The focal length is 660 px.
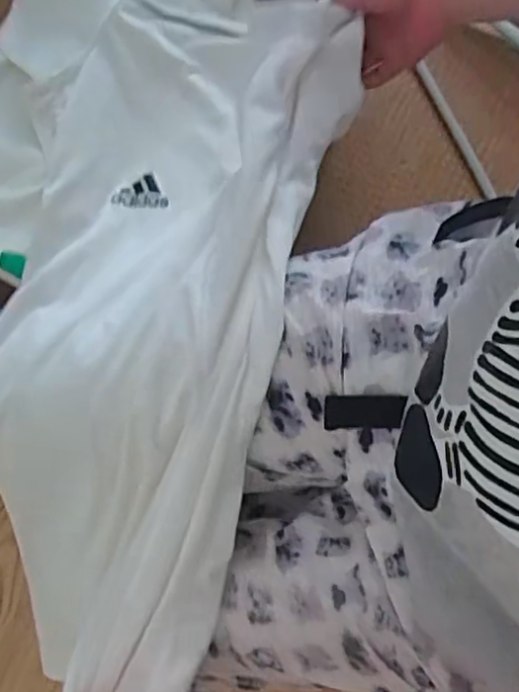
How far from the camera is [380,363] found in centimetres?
45.3

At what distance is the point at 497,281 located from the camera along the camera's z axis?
30.7 cm

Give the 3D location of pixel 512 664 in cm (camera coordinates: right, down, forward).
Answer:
(15.5, 19.5, 38.5)

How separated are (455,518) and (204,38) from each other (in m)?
0.478

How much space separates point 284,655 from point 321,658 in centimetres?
2.8

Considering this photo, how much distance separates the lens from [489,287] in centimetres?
31.2

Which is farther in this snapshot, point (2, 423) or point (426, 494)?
point (2, 423)

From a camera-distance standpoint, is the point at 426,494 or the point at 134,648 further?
the point at 134,648

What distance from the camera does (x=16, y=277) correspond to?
22.36 inches

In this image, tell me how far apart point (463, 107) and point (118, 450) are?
0.461 metres

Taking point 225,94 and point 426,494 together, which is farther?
point 225,94

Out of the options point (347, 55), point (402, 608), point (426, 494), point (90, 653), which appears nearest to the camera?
point (426, 494)

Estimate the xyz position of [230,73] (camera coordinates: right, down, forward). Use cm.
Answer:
(-2.5, -23.6, 60.4)

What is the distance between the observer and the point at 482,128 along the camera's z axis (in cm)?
65.5

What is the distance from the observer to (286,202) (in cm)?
51.2

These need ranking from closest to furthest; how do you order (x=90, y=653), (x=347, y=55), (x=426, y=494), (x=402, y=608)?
(x=426, y=494) < (x=402, y=608) < (x=90, y=653) < (x=347, y=55)

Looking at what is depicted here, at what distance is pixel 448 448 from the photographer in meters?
0.339

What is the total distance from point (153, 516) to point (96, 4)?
443 millimetres

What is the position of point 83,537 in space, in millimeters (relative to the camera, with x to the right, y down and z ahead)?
(-134, 146, 484)

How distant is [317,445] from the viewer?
48.0 centimetres

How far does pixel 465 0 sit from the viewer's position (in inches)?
19.09

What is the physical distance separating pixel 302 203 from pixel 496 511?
11.75 inches

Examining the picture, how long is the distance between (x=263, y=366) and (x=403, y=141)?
12.41 inches
